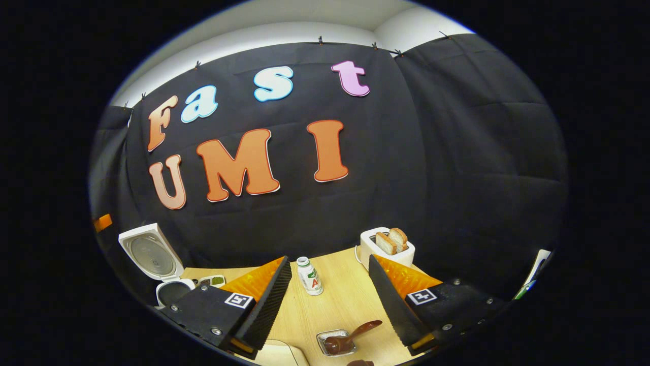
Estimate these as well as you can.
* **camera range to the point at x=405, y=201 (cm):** 81.8
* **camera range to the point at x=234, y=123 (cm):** 57.2
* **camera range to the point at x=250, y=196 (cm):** 65.1
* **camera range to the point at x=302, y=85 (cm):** 60.0
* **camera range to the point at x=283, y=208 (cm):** 69.4
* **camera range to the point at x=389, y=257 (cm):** 38.5
